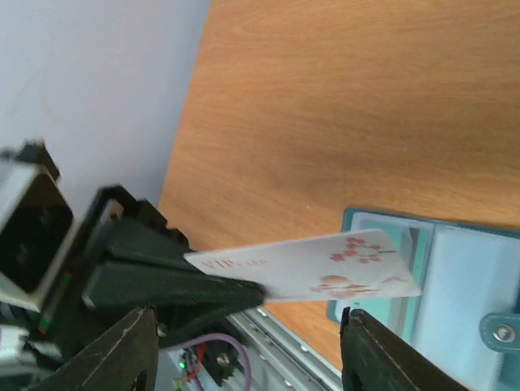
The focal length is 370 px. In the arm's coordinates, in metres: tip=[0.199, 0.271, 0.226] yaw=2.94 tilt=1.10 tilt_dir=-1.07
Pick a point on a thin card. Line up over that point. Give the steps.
Thin card: at (347, 265)
Spot straight below the gripper: (507, 319)
Gap right in the image ≈ -0.003 m
Gap up in the image ≈ 0.021 m
Image right, in the arm's axes = (cos(yaw), sin(yaw)) = (cos(2.94), sin(2.94)) = (-0.980, 0.200)
Image up, in the arm's axes = (-sin(yaw), cos(yaw)) = (-0.200, -0.980)
Move = gap right × image right + gap up × image up = -0.003 × (-0.980, 0.200) + 0.021 × (-0.200, -0.980) = (-0.001, -0.021) m
New position = tip + move = (0.199, 0.271) + (-0.001, -0.021) = (0.198, 0.250) m
Length of the move = √((-0.001)² + (-0.021)²) = 0.021 m
Already lined up (within 0.02 m)? 0.021 ≥ 0.02, so no
